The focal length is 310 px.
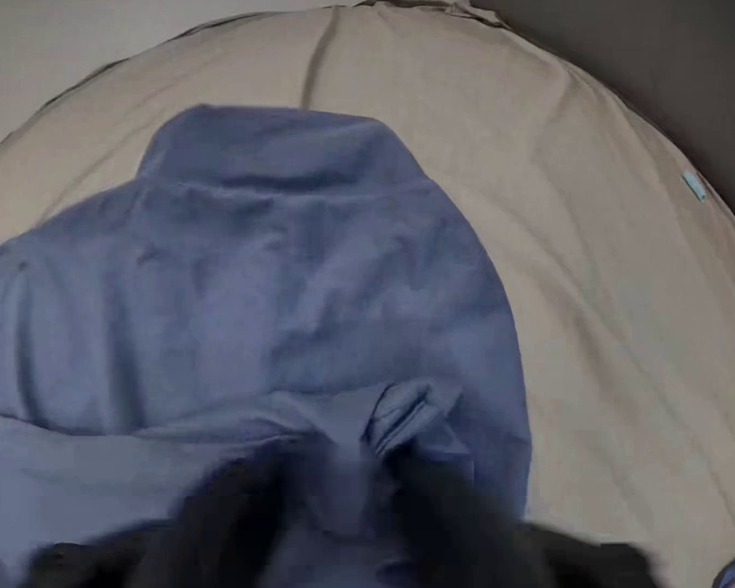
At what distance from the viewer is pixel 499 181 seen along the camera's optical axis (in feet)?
0.647

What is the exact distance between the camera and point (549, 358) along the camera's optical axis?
0.440 feet

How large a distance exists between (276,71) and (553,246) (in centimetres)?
35.4

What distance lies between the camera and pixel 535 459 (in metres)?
0.111

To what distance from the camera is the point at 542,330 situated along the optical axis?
0.141m

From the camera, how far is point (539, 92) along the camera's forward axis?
0.308 m

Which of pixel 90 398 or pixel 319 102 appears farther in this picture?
pixel 319 102

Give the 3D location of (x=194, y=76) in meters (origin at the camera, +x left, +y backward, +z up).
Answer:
(0.242, -0.334, 0.329)

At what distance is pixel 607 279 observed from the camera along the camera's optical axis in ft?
0.525

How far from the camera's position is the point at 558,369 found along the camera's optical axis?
0.431 ft

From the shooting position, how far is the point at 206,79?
0.318m

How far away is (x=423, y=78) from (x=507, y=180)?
0.186 metres

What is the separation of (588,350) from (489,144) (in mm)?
173

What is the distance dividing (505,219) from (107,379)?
9.54 inches

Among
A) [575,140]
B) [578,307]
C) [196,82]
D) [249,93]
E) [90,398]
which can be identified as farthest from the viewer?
[196,82]

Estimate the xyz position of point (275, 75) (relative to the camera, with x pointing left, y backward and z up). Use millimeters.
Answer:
(102, -298, 262)

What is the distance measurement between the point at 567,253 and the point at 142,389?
249 millimetres

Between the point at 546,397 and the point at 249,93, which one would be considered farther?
the point at 249,93

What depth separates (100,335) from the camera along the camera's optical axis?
120mm

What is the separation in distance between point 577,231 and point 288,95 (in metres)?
0.280

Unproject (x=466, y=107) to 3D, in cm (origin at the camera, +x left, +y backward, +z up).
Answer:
(-9.8, -25.6, 18.0)

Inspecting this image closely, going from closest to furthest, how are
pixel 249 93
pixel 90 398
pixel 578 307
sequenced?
pixel 90 398 → pixel 578 307 → pixel 249 93
